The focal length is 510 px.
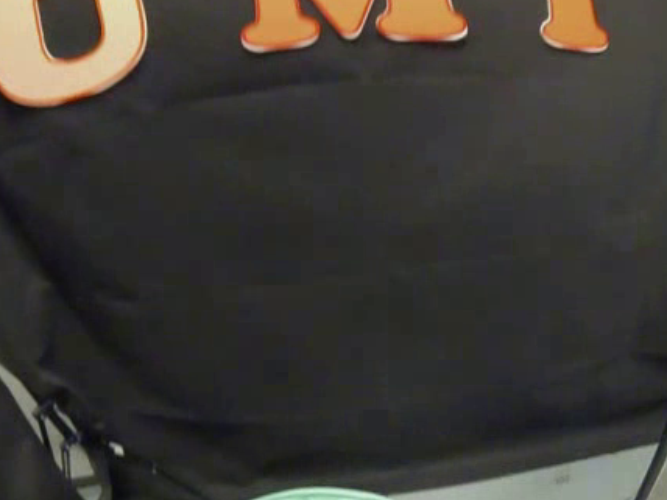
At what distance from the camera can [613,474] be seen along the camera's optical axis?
1074 millimetres

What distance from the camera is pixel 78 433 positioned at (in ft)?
3.189

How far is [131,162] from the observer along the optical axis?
2.620 ft

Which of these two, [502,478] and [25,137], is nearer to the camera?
[25,137]

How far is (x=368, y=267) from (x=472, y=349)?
31.4cm

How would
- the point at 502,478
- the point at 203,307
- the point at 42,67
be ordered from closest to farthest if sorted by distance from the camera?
1. the point at 42,67
2. the point at 203,307
3. the point at 502,478

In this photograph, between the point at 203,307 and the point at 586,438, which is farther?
the point at 586,438

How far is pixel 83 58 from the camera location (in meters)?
0.735

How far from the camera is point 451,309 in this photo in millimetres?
956

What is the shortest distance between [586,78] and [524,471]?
1.082m

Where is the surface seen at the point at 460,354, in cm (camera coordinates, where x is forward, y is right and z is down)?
(99.9, 26.8, 23.7)

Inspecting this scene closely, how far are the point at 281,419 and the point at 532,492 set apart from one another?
27.40 inches

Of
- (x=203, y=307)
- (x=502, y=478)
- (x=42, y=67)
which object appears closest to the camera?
(x=42, y=67)

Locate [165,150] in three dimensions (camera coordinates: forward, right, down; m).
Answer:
(0.800, -0.273, -0.201)

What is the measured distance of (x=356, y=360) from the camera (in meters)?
0.980

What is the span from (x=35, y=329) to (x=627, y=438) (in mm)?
1520

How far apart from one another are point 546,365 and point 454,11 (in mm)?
853

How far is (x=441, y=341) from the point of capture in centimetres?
98.1

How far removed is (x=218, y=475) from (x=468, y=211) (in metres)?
0.915

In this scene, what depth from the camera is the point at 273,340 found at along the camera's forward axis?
948 mm

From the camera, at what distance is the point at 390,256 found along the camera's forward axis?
90.1cm

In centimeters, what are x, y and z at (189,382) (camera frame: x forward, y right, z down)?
(96.4, -29.8, 30.3)

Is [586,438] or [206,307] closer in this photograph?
[206,307]
